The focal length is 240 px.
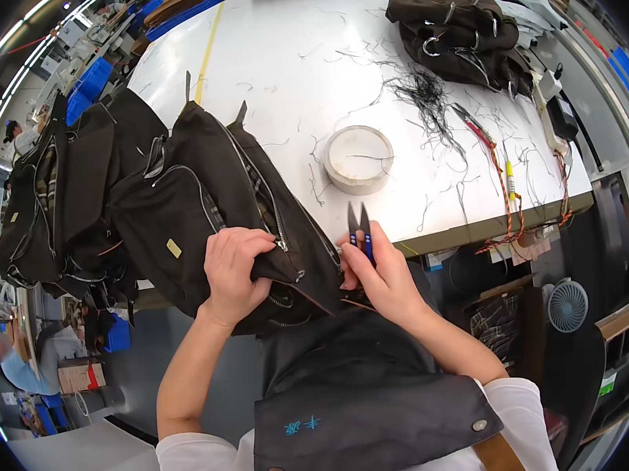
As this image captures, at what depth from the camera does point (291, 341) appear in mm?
412

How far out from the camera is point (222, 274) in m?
0.23

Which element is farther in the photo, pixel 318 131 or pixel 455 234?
pixel 318 131

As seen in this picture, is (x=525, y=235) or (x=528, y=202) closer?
(x=528, y=202)

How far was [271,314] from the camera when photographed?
297mm

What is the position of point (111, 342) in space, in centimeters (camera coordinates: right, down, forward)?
(-127.4, 67.2, 99.8)

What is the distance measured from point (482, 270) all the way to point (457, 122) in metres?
0.75

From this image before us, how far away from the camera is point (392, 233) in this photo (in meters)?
0.31

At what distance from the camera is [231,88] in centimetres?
41.5

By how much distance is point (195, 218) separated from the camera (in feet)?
0.90

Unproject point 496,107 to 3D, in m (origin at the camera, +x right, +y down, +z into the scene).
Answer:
(0.330, -0.232, 0.299)

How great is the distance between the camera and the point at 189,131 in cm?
29.9

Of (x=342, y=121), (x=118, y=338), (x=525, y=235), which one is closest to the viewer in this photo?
(x=342, y=121)

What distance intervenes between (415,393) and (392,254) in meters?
0.15

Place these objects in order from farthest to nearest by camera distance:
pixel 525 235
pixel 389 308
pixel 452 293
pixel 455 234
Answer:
pixel 452 293, pixel 525 235, pixel 455 234, pixel 389 308

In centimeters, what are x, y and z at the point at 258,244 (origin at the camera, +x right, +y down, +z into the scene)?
(-5.6, 0.9, 23.6)

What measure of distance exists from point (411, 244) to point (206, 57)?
646mm

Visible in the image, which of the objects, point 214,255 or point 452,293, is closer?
point 214,255

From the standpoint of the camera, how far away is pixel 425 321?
23.3 cm

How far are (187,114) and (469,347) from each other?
49.5cm

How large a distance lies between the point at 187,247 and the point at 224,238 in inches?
3.45

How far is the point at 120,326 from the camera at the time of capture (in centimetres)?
106.5

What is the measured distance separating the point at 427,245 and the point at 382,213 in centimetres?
7.6
